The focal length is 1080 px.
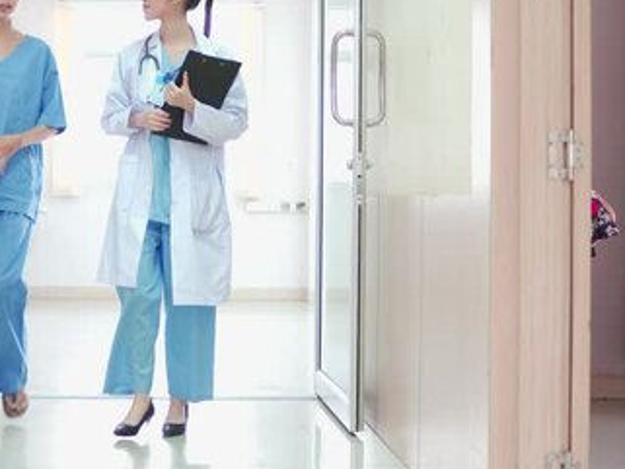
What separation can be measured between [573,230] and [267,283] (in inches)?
231

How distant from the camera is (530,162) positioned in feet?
6.99

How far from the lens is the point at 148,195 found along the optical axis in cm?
324

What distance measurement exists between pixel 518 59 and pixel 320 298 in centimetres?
191

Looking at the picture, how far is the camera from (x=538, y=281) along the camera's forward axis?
215cm

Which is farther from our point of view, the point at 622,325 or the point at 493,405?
the point at 622,325

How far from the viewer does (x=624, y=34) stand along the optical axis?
163 inches

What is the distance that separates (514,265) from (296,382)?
2.33m

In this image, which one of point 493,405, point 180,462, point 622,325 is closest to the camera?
point 493,405

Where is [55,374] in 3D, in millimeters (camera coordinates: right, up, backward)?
(-1064, -583, -4407)

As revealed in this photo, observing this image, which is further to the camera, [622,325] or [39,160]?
[622,325]

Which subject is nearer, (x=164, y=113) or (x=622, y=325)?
(x=164, y=113)

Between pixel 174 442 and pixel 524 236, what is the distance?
147 cm

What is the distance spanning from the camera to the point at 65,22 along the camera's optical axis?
7622 mm

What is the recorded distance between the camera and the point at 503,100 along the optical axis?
7.03ft

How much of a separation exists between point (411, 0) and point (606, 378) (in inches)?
74.7

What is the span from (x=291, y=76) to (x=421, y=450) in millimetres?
5446

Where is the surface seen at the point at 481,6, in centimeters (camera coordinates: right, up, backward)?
(34, 46, -220)

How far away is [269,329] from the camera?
6213 millimetres

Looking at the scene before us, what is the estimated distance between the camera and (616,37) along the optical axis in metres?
4.12

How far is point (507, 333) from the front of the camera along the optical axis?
216 cm

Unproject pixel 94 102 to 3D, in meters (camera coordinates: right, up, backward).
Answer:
(-1.60, 0.97, -7.79)

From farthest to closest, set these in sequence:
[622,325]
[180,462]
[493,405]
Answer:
[622,325] → [180,462] → [493,405]
